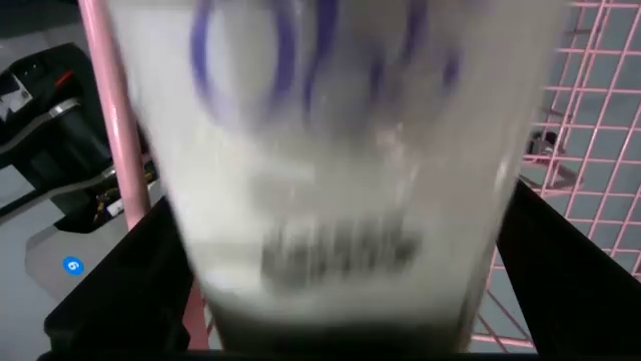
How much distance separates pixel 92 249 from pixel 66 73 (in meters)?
0.380

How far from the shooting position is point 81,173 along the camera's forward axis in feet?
2.307

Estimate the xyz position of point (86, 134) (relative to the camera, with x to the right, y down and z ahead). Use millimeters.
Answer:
(-454, -94, 663)

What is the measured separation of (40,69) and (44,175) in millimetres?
210

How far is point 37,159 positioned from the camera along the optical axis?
66.9 centimetres

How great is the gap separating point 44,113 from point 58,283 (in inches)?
16.77

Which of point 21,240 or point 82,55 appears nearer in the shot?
point 82,55

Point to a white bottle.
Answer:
(341, 149)

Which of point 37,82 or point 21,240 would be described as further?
point 21,240

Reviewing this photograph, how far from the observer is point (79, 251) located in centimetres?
75.2

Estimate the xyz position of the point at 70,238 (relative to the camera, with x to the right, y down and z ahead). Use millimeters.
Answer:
(-540, 124, 738)

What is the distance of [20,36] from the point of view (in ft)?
1.910

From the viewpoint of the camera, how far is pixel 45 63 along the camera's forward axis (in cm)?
60.8

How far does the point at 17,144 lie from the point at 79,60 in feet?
0.694

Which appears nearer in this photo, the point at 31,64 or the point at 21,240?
the point at 31,64

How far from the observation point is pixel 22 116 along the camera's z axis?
2.195ft

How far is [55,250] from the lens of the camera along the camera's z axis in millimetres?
755

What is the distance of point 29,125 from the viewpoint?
64.3 centimetres
